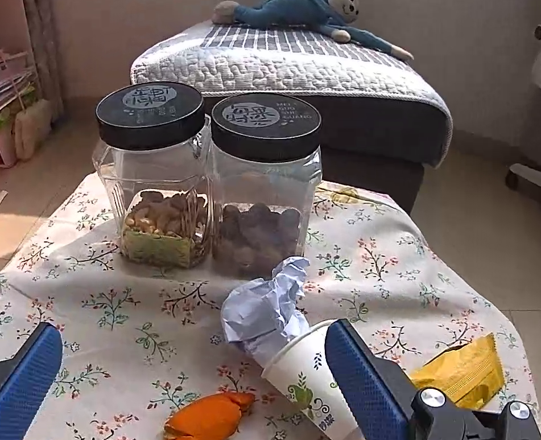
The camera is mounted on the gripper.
Estimate the distance between the camera and pixel column 365, row 242. Measure in cm. No need to be exact. 39cm
How far into the scene is pixel column 5, row 305, counting from the camera in cm? No need to be exact. 27cm
Give the depth of pixel column 304, row 219 relative to the camera. Measure in cm. No need to be exact. 32cm
What's the camera depth reading for pixel column 280, row 159 in cm? No need to be exact. 26cm
